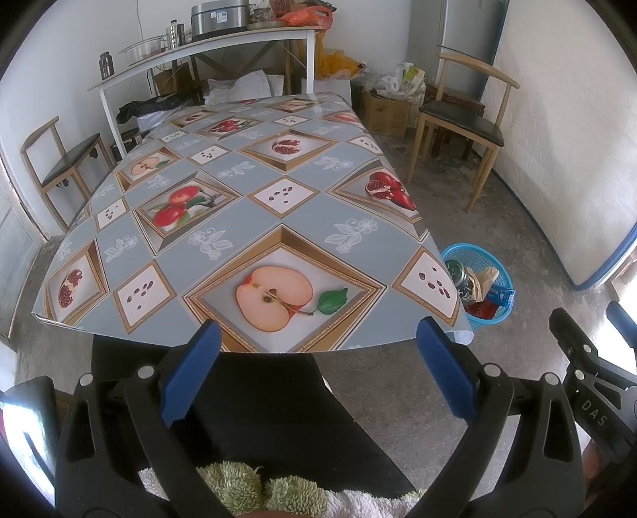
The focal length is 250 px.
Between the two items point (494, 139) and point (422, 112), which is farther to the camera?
point (422, 112)

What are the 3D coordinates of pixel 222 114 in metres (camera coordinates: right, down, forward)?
(-0.262, -0.374, 0.542)

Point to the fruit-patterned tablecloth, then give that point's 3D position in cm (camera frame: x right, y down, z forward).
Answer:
(254, 207), at (-7.7, -5.5, 27.9)

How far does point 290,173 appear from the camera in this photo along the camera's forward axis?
32.8 cm

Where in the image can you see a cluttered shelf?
(206, 51)

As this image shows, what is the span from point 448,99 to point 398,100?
14.40 inches

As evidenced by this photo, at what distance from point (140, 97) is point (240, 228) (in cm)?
207.0

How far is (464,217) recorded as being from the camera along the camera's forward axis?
986 mm

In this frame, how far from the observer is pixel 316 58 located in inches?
53.73

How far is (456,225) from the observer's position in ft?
3.102

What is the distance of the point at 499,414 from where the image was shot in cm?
4.2

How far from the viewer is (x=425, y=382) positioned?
1.823 feet

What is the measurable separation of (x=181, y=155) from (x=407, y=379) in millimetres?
745

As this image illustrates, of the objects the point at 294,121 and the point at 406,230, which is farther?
the point at 294,121

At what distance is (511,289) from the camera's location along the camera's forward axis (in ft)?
1.482

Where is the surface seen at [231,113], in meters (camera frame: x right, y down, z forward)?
(-0.234, -0.371, 0.540)

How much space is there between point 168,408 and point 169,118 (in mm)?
820

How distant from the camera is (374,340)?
17.6 cm

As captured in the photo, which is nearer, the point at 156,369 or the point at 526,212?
the point at 156,369
